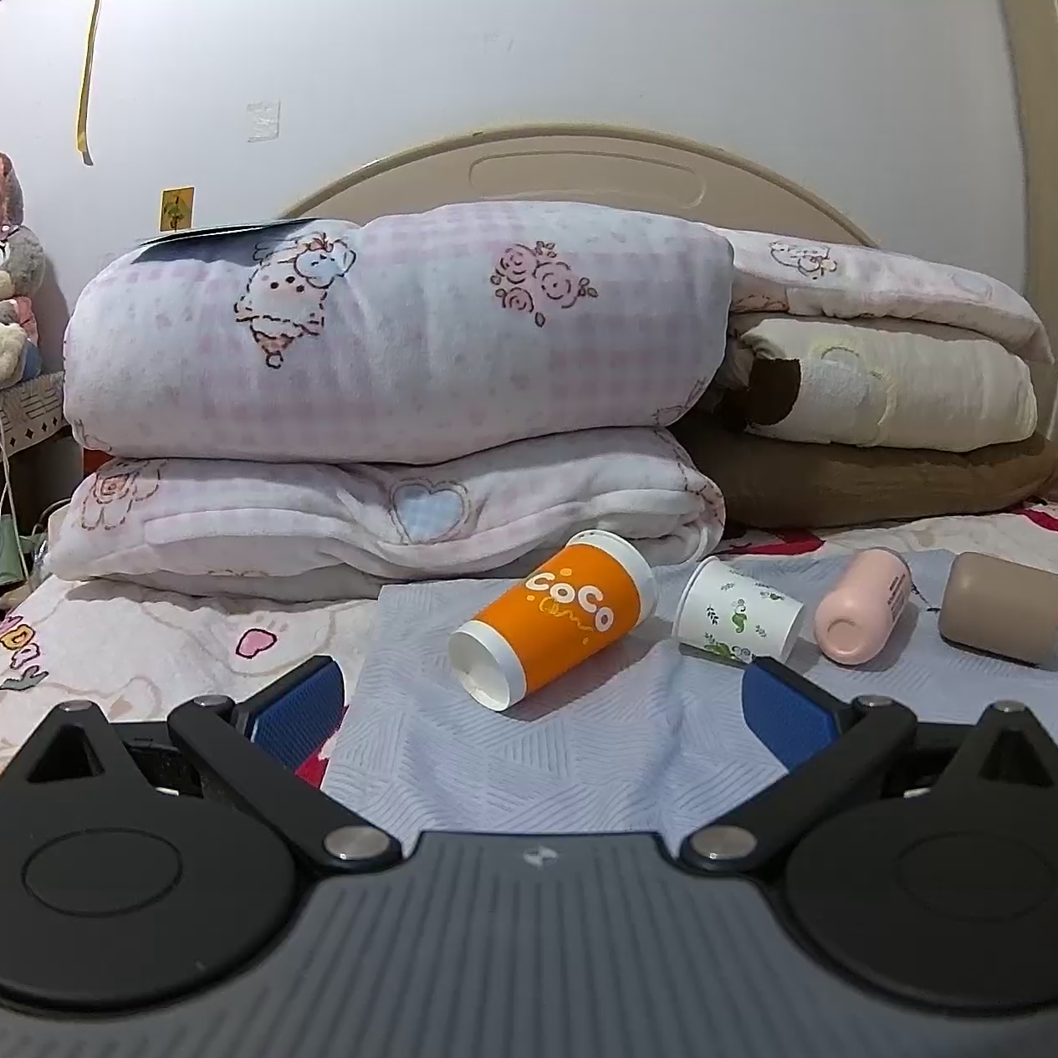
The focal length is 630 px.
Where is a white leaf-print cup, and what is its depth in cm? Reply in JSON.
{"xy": [735, 617], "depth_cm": 41.0}
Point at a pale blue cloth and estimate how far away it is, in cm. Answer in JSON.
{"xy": [637, 741], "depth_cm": 35.3}
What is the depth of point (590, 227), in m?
0.51
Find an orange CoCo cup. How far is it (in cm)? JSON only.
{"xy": [591, 594], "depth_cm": 40.9}
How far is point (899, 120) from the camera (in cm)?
97.6
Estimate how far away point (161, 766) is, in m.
0.08
